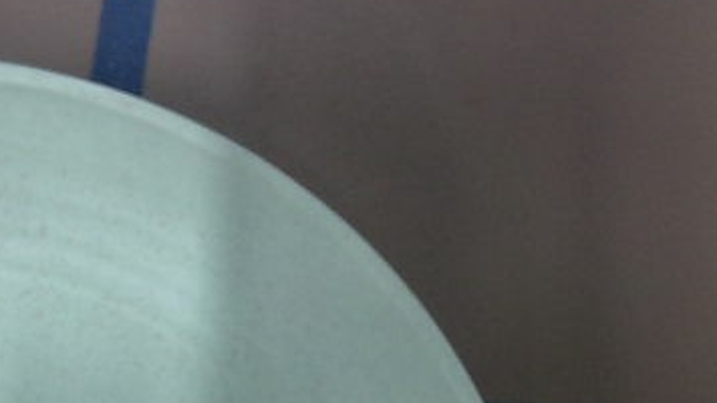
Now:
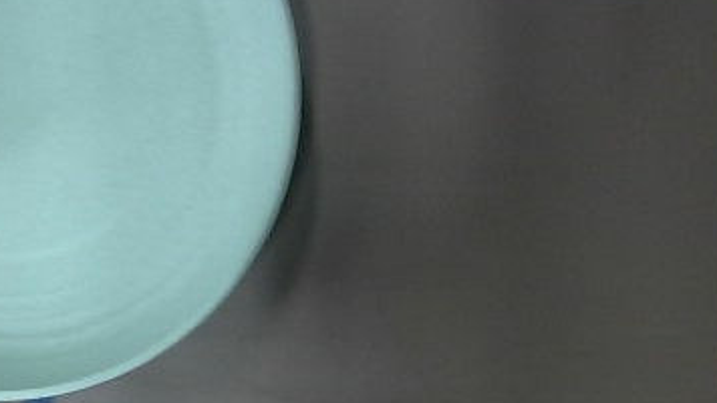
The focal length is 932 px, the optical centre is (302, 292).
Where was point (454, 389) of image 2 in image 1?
out of view
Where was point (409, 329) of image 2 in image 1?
out of view
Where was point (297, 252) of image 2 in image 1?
out of view
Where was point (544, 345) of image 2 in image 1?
out of view
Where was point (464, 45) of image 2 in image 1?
out of view
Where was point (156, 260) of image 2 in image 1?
out of view
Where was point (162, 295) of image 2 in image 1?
out of view
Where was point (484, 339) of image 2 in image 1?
out of view
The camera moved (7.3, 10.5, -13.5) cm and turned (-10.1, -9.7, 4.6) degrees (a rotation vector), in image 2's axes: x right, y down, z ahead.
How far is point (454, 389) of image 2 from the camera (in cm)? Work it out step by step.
Same point in image 1: out of view, so can't triangulate
Depth ≈ 32.4 cm
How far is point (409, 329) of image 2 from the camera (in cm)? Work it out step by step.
Same point in image 1: out of view, so can't triangulate
Depth ≈ 32.2 cm
